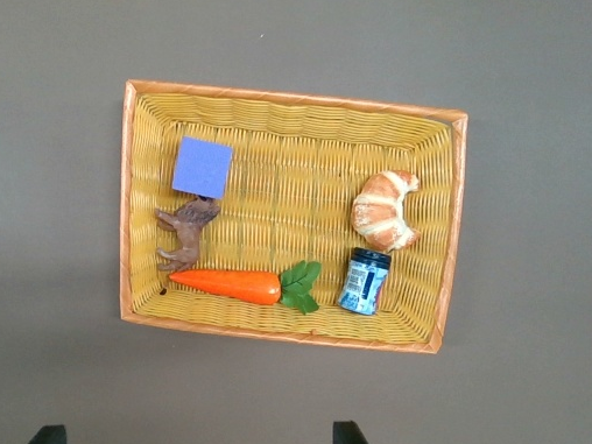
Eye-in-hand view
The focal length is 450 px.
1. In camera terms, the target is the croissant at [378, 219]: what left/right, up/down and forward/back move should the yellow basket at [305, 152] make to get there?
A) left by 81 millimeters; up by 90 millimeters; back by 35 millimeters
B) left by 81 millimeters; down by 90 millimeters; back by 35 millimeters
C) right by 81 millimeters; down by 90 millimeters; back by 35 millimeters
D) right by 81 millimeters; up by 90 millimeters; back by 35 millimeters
C)
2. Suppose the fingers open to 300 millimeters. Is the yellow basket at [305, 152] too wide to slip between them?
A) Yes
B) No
A)
